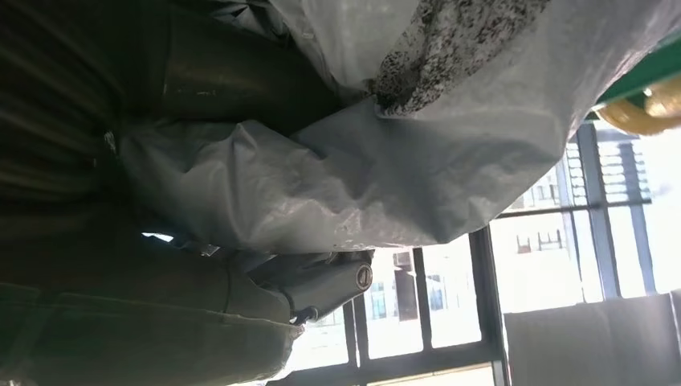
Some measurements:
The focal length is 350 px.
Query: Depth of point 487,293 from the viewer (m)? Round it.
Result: 2.7 metres.
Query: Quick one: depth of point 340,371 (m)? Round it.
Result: 2.6 metres.
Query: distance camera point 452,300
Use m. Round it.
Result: 2.8 metres.
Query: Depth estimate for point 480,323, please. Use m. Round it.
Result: 2.8 metres.
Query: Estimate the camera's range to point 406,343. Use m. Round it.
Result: 2.7 metres.
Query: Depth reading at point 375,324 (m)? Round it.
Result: 2.7 metres.
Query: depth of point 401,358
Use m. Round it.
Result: 2.7 metres.
